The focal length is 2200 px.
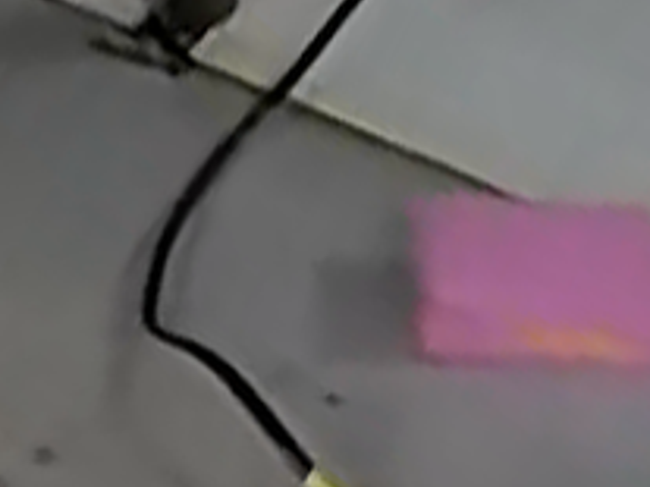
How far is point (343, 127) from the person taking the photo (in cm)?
79.2

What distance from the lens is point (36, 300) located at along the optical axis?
680 millimetres

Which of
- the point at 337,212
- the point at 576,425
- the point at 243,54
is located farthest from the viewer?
the point at 243,54

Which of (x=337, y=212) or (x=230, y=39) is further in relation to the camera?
(x=230, y=39)

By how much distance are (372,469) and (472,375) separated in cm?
5.1

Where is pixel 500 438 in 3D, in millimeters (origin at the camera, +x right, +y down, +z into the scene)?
(50, 56, 643)

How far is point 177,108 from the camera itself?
81.1 centimetres

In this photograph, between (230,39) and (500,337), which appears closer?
(500,337)

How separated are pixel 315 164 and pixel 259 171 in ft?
0.065

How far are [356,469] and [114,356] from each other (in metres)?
0.081

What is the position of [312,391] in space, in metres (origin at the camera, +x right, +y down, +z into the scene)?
(-0.004, 0.044, 0.667)

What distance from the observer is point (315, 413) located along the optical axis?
662 millimetres

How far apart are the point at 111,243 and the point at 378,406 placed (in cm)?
10.6

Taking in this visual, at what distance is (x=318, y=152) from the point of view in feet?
2.538

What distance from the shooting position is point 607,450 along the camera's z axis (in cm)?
63.7

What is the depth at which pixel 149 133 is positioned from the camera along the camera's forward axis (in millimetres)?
791

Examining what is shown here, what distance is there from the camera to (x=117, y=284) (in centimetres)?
69.2

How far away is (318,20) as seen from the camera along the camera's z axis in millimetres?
820

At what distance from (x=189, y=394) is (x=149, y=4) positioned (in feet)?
0.926

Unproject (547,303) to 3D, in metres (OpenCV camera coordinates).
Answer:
(0.067, 0.018, 0.679)

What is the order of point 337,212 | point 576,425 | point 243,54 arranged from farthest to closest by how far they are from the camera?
point 243,54
point 337,212
point 576,425

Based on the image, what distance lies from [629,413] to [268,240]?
0.147 meters
